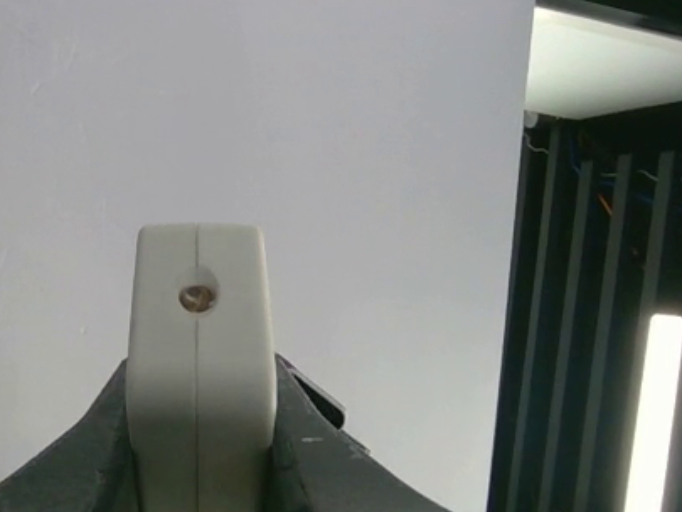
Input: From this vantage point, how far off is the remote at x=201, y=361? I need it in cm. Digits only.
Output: 10.0
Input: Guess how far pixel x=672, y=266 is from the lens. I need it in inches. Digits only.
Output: 88.0
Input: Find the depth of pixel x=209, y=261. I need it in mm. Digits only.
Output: 111
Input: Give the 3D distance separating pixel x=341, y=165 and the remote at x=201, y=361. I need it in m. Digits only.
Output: 0.829
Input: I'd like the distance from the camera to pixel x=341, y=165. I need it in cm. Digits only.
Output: 92.0
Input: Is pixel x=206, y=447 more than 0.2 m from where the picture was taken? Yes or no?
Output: no
